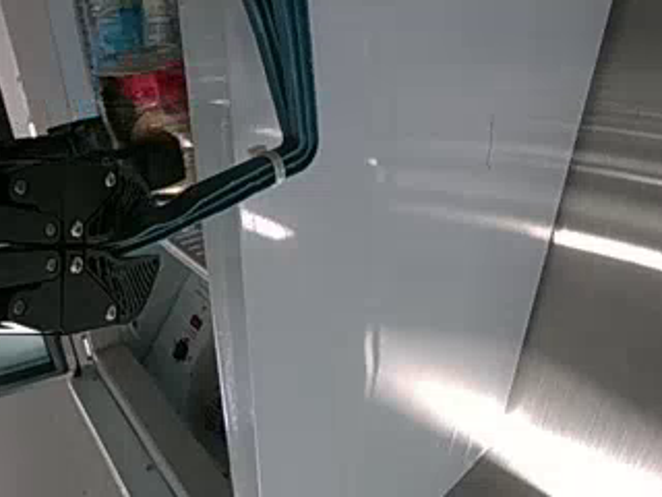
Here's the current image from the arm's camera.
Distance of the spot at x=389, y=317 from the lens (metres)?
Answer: 0.371 m
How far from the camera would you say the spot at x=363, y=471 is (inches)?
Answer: 17.1 in
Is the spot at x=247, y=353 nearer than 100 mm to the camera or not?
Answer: no
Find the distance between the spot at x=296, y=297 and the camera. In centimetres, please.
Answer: 28.2 cm
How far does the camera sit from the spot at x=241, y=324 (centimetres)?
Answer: 25.9 cm
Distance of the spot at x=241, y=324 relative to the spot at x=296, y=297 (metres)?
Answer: 0.041 m
